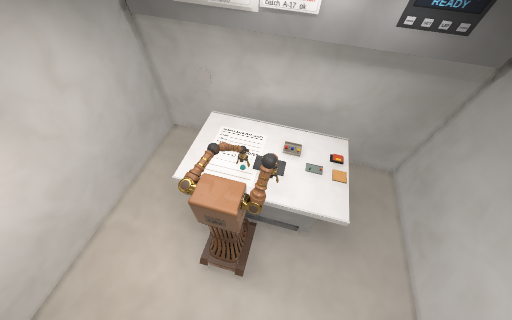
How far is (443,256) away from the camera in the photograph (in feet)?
5.862

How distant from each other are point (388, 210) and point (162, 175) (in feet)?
9.817

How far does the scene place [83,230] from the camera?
213.4 centimetres

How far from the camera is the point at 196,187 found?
1286mm

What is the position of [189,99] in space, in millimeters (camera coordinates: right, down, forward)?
(-931, -847, 2821)

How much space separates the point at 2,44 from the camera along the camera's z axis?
1.268 metres

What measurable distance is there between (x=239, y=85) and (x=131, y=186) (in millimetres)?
1907

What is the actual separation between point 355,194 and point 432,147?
97.6 cm

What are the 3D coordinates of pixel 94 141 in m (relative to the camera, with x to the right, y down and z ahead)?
(-1.623, -0.186, 2.025)

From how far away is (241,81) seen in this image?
93.61 inches

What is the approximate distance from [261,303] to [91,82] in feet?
8.614

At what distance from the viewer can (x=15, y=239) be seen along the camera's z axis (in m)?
1.567

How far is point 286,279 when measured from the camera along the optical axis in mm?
2068

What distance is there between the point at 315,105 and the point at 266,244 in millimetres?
1698

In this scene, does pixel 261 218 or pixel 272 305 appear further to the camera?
pixel 261 218

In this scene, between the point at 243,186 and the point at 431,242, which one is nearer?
the point at 243,186

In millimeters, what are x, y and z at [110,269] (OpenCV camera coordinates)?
(-1495, 1125, 2069)

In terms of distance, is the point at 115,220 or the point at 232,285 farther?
the point at 115,220

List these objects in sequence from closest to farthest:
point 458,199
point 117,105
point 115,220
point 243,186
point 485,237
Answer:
point 243,186 → point 485,237 → point 458,199 → point 117,105 → point 115,220

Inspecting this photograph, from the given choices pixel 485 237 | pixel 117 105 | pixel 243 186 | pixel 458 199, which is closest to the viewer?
pixel 243 186

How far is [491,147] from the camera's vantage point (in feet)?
5.222

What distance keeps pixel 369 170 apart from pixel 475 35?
5.886 feet

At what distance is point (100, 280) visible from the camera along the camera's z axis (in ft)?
6.595
